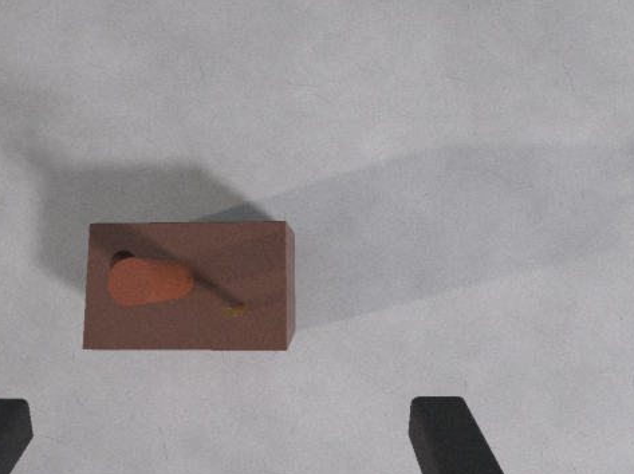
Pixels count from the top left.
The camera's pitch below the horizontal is 86 deg.
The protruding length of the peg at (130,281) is 2.1 inches.
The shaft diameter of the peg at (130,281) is 0.6 inches.
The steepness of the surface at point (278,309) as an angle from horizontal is 1 deg.
